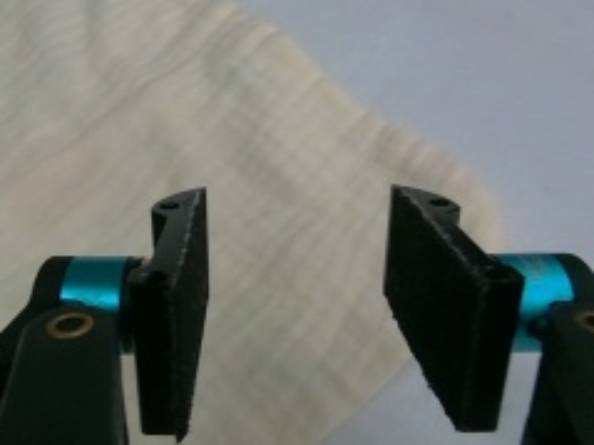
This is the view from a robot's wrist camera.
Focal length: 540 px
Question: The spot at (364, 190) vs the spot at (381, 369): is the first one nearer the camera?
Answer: Nope.

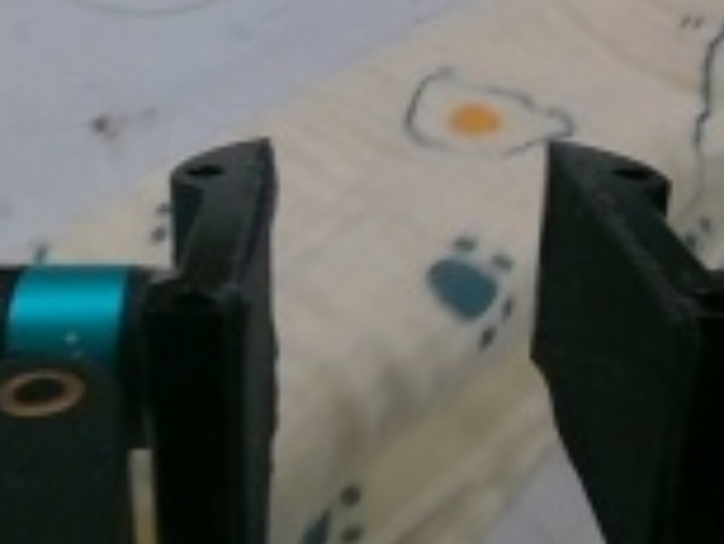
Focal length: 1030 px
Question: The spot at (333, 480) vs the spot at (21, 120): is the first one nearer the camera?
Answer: Yep.

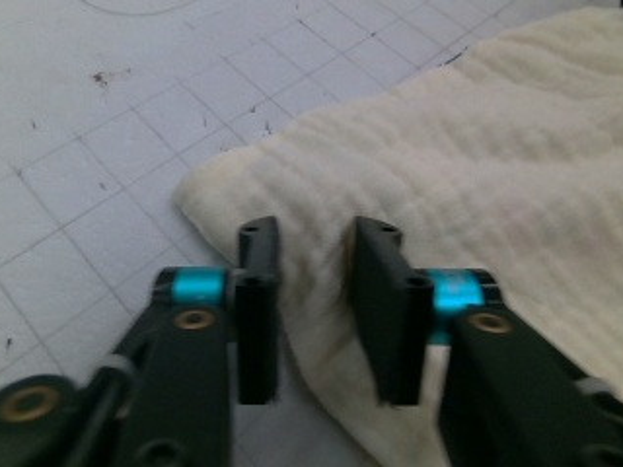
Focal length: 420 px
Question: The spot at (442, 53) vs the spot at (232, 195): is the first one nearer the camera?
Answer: Nope.

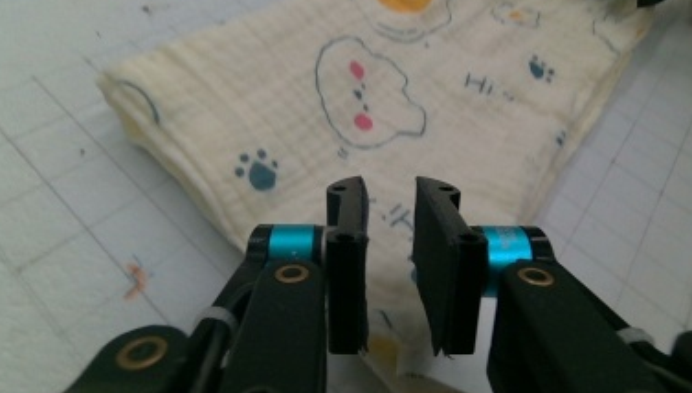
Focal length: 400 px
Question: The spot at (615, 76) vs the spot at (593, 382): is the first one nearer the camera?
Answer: Nope.

